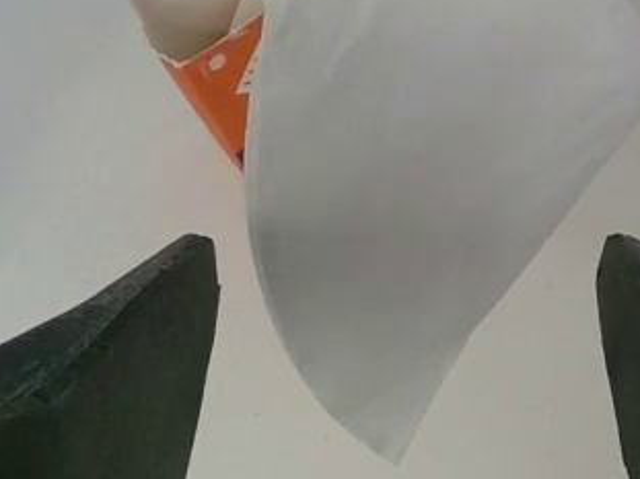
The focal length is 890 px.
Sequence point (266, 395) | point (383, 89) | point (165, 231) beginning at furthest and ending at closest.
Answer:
point (165, 231), point (266, 395), point (383, 89)

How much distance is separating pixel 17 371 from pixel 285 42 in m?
0.07

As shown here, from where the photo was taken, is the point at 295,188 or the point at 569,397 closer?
the point at 295,188

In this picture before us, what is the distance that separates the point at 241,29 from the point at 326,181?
244mm

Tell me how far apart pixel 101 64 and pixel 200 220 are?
0.444ft

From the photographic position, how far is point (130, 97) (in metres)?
0.54

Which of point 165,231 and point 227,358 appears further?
point 165,231

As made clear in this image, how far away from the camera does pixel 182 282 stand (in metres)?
0.13

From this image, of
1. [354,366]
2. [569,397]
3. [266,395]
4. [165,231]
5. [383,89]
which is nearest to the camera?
[383,89]

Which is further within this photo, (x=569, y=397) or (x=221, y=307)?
(x=221, y=307)

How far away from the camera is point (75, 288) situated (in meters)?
0.50

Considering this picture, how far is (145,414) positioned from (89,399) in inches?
0.74

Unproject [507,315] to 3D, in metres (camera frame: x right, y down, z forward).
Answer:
(0.094, 0.037, 0.439)

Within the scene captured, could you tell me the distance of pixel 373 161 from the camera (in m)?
0.16

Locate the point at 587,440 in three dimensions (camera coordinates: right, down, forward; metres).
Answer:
(0.123, 0.092, 0.407)

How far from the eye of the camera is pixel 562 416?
414mm

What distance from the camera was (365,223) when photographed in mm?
166

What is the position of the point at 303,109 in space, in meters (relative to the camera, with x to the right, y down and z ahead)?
(-0.003, -0.022, 0.150)

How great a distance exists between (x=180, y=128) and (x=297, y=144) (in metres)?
0.39

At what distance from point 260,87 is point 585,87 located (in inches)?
2.46

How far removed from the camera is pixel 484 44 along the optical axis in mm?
151

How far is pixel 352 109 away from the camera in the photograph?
15.2 centimetres

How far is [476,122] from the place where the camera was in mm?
160
